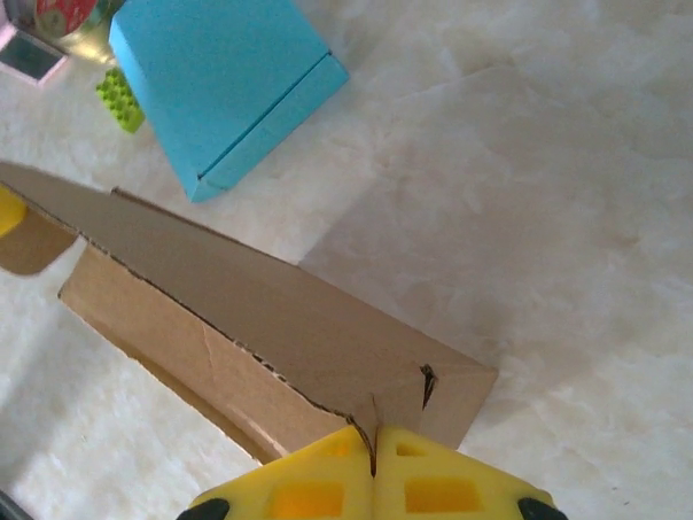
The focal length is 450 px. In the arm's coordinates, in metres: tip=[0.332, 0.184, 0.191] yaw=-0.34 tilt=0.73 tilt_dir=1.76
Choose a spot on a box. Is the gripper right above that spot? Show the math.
Box: at (264, 333)
Spot straight below the gripper: (498, 390)
Error right in the image ~ -0.025 m
Error up in the image ~ 0.024 m
Image right, in the arm's axes = (cos(yaw), sin(yaw)) = (cos(-0.34), sin(-0.34)) = (0.943, -0.333)
Image up, in the arm's axes = (-sin(yaw), cos(yaw)) = (0.333, 0.943)
Move = error right * image right + error up * image up = -0.025 * (0.943, -0.333) + 0.024 * (0.333, 0.943) = (-0.016, 0.031) m
New position = tip + move = (0.332, 0.184) + (-0.016, 0.031) = (0.316, 0.215) m
Length of the move = sqrt((-0.016)**2 + 0.031**2) = 0.035 m
Lined up (within 0.02 m)? 0.035 >= 0.02, so no
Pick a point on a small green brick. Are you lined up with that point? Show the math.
Small green brick: at (122, 99)
Spot straight below the gripper: (498, 390)
Error right in the image ~ -0.310 m
Error up in the image ~ 0.244 m
Image right, in the arm's axes = (cos(yaw), sin(yaw)) = (cos(-0.34), sin(-0.34)) = (0.943, -0.333)
Image up, in the arm's axes = (-sin(yaw), cos(yaw)) = (0.333, 0.943)
Move = error right * image right + error up * image up = -0.310 * (0.943, -0.333) + 0.244 * (0.333, 0.943) = (-0.211, 0.333) m
New position = tip + move = (0.332, 0.184) + (-0.211, 0.333) = (0.121, 0.517) m
Length of the move = sqrt((-0.211)**2 + 0.333**2) = 0.394 m
Lined up (within 0.02 m)? 0.394 >= 0.02, so no
